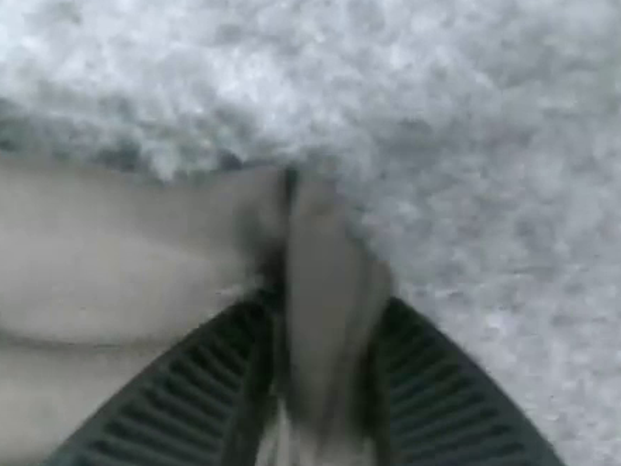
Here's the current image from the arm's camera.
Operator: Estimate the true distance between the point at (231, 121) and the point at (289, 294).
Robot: 33 mm.
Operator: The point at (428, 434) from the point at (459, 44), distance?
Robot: 60 mm.
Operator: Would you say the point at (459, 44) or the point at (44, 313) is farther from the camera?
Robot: The point at (44, 313).
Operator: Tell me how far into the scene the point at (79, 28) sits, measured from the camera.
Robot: 104 mm.
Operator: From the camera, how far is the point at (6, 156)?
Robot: 112 mm.
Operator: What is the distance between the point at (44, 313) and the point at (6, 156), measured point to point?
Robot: 30 mm.
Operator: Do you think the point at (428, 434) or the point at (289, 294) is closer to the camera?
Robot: The point at (428, 434).
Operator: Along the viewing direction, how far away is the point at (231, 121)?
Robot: 109 mm.
